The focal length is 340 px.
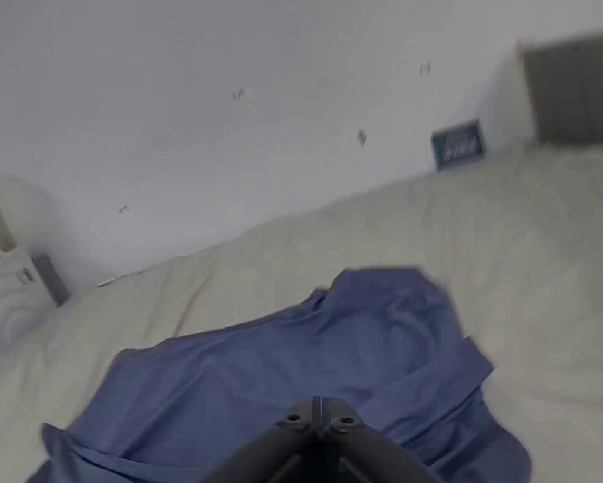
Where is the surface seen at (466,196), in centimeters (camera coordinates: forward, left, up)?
(85.2, -45.0, 12.7)

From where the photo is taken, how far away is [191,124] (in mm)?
1141

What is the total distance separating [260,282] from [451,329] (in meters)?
0.46

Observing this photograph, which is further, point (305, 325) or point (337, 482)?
point (305, 325)

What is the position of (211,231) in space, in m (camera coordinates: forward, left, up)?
(1.266, 0.342, 0.037)

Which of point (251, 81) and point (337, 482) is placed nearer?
point (337, 482)

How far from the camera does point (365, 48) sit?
0.99 m

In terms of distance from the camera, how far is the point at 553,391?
25.9 cm

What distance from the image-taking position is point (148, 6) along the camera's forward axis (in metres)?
1.00

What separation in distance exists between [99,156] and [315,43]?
0.95m

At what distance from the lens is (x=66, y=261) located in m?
1.41

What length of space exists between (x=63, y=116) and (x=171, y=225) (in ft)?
2.33

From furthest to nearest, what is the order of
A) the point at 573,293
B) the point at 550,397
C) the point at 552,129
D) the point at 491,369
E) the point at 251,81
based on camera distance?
the point at 251,81 > the point at 552,129 > the point at 573,293 > the point at 491,369 > the point at 550,397

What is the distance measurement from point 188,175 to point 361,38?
0.77 m

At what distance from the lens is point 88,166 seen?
123.8cm

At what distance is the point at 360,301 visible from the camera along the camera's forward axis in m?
0.49

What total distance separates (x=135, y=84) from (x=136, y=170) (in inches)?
13.15

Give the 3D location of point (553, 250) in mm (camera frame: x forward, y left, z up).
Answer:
(459, -414, -12)

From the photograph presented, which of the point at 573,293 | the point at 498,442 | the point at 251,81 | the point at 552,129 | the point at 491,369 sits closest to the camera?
the point at 498,442

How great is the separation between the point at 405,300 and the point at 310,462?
41.4 centimetres

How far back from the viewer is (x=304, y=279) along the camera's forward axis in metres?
0.70

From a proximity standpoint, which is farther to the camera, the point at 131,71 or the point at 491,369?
the point at 131,71

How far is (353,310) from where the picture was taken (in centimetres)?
48.2
